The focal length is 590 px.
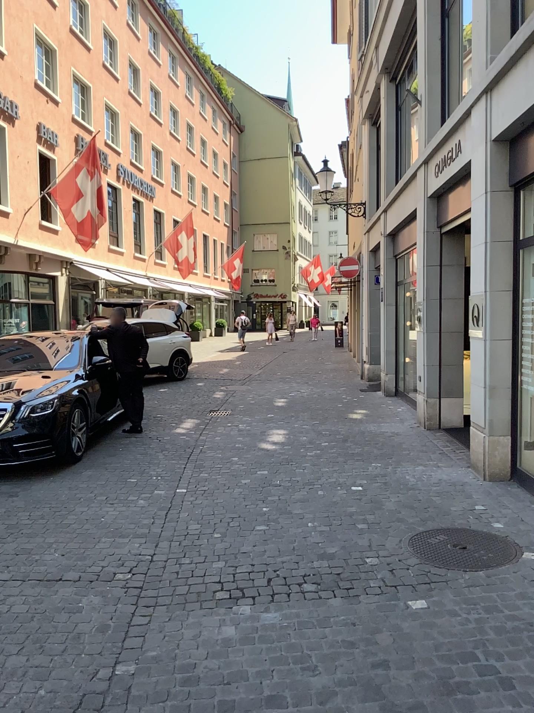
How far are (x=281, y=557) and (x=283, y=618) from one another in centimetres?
78

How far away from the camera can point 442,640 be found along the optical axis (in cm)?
285

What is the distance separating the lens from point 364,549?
157 inches

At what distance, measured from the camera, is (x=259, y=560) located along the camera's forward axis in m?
3.84

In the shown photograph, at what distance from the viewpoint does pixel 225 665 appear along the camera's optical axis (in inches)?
107

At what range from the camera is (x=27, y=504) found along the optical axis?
4910mm

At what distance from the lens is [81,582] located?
3.57 metres

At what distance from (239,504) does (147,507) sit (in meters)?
0.75

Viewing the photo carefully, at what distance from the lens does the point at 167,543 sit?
4.14 m

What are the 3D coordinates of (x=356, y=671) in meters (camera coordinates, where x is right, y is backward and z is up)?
(0.39, -2.63, -1.40)

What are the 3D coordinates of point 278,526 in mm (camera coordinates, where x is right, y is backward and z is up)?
(74, -4414, -1278)

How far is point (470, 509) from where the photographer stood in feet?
15.2

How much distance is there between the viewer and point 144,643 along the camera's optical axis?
2914mm

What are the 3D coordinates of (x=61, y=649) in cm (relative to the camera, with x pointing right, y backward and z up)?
(-100, -287, -142)
